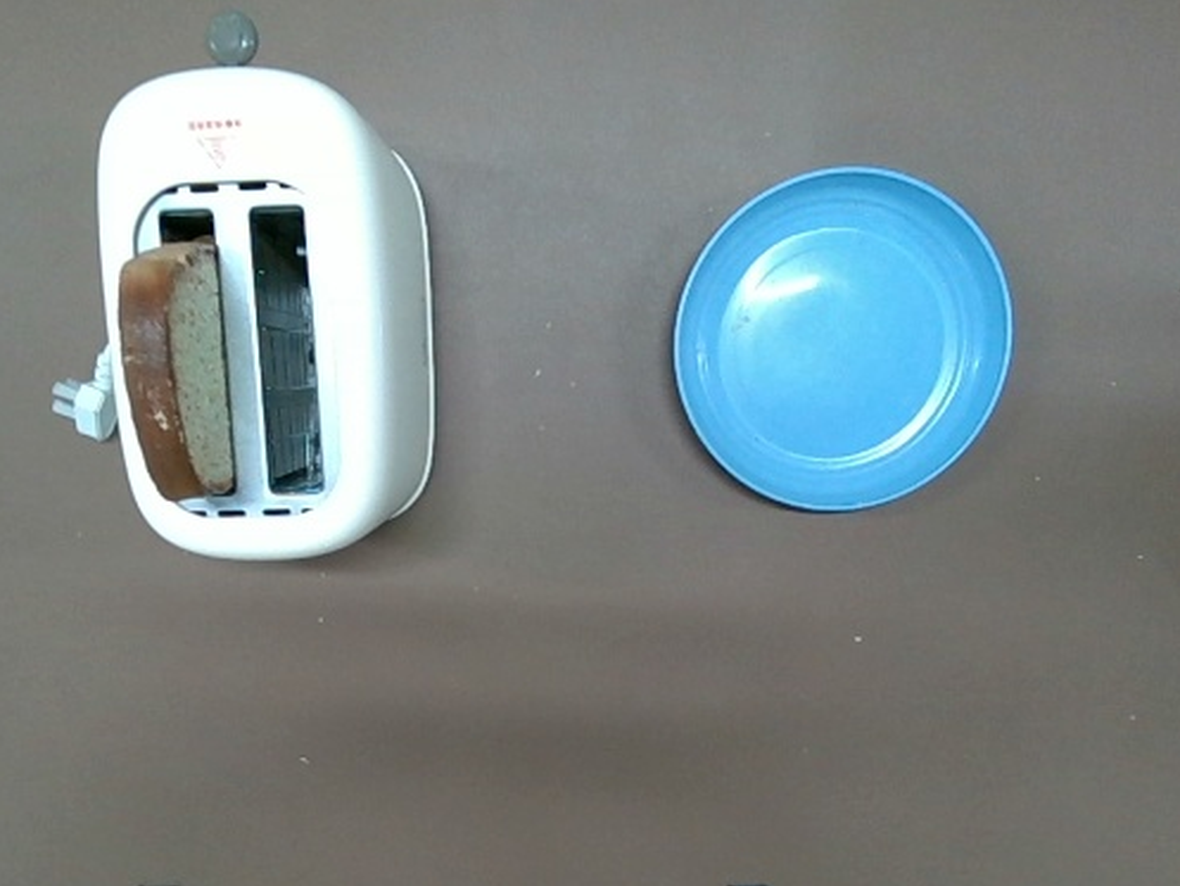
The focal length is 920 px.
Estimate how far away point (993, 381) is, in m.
0.542
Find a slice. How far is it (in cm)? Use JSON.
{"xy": [167, 286], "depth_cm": 35.3}
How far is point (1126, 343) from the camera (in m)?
0.554
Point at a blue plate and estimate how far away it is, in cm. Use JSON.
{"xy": [844, 317], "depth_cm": 55.1}
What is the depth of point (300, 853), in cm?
64.2
